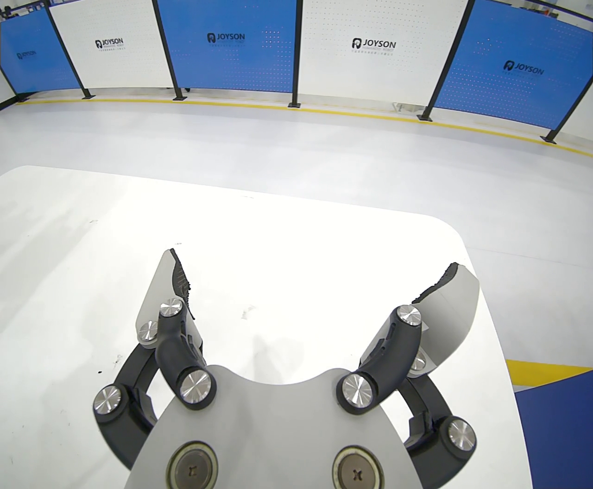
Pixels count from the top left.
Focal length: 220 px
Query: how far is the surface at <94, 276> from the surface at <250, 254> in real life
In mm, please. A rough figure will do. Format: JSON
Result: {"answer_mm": 217}
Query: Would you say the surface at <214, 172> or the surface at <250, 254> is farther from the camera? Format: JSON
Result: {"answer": "surface at <214, 172>"}
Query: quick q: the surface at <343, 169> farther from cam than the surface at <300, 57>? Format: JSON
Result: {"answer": false}
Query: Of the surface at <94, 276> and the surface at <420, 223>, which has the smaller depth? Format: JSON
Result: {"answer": "surface at <94, 276>"}
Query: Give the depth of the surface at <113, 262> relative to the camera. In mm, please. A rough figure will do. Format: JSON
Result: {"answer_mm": 320}
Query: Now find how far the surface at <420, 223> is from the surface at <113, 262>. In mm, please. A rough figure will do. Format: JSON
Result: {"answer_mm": 481}
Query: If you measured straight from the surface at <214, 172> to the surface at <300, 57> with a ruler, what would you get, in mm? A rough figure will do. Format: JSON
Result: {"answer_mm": 1447}
